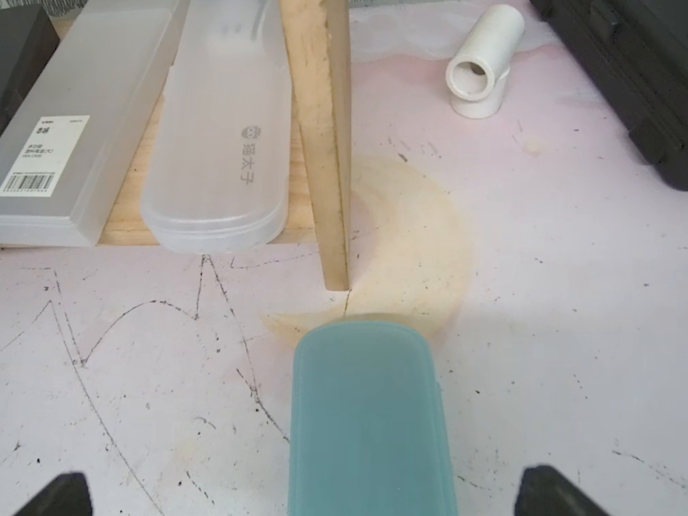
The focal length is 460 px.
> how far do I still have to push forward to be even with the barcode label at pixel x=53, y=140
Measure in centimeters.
approximately 18.4 cm
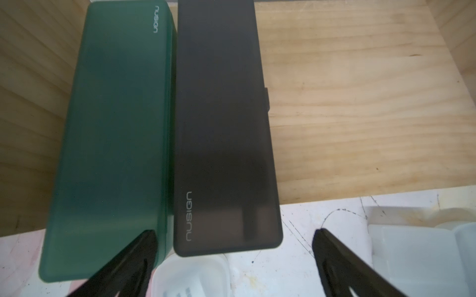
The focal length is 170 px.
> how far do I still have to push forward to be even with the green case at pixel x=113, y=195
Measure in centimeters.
approximately 1.8 cm
